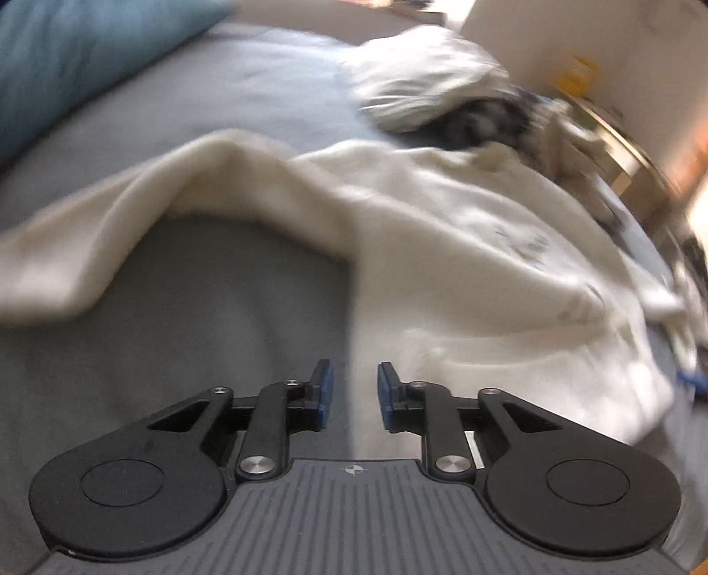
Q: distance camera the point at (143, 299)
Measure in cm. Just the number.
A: 19.1
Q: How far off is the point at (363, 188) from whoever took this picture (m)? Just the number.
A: 0.281
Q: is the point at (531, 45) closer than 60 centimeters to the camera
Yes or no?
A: no
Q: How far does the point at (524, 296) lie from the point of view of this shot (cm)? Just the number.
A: 26.6
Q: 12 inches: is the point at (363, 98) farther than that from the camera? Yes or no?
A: yes
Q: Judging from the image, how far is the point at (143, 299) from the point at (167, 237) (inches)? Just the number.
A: 2.3
